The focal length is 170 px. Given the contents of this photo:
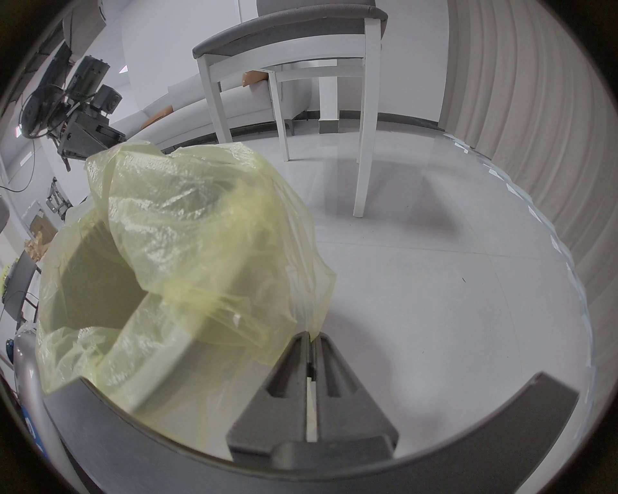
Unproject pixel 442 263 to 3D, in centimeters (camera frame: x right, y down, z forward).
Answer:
(29.7, 3.8, 31.1)

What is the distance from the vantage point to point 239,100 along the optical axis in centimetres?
85.6

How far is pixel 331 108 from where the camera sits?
924mm

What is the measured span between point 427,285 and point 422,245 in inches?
4.23

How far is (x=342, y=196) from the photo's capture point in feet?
1.625

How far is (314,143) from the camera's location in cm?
88.3

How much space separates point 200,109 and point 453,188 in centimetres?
165.8

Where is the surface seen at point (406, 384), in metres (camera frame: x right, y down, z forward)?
(0.145, 0.206, 0.182)

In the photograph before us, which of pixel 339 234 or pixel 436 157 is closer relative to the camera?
pixel 339 234

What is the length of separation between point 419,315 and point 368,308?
0.096 m

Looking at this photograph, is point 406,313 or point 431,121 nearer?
point 406,313

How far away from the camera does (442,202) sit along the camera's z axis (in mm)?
453

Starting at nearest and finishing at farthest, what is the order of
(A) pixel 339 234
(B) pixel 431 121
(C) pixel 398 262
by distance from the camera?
(C) pixel 398 262
(A) pixel 339 234
(B) pixel 431 121

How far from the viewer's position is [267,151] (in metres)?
0.863

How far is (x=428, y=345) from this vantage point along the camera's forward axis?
0.214m

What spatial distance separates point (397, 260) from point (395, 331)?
149 mm

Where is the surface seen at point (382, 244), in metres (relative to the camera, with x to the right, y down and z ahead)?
(0.167, -0.004, 0.359)

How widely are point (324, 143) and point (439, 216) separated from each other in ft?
2.434

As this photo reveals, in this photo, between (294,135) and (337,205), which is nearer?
(337,205)

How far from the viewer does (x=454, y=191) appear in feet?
1.638

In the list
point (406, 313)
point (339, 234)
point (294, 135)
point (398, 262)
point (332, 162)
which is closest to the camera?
point (406, 313)

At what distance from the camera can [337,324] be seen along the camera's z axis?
25.9 centimetres

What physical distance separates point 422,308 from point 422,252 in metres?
0.137
